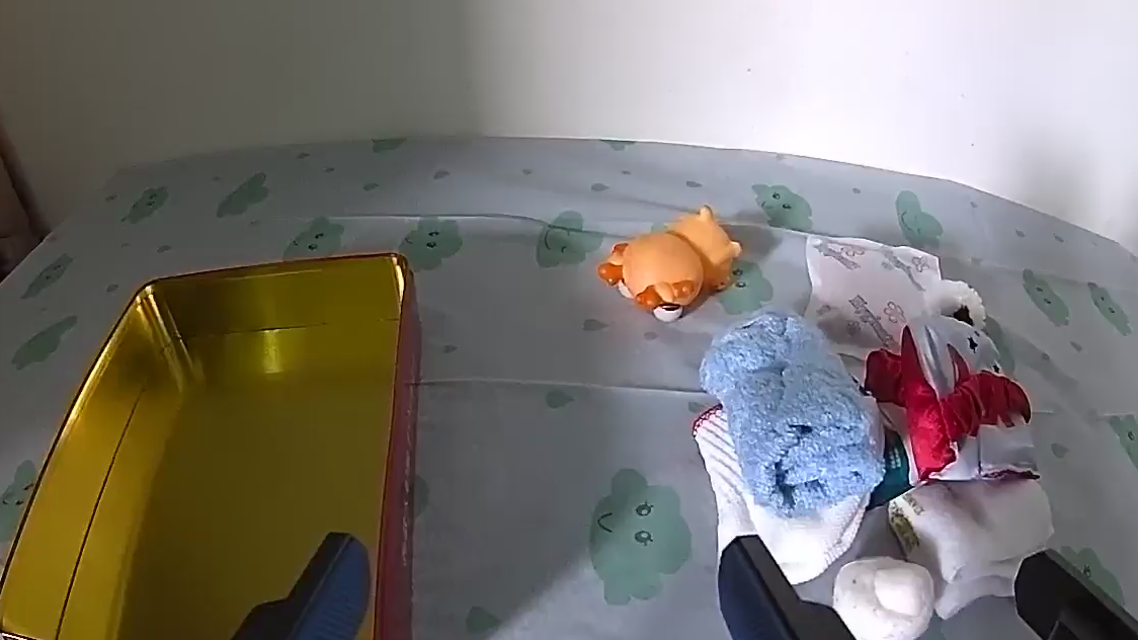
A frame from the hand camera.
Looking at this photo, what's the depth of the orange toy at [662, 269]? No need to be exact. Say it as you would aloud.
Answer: thirty-four centimetres
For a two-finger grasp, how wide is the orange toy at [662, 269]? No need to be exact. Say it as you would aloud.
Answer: five centimetres
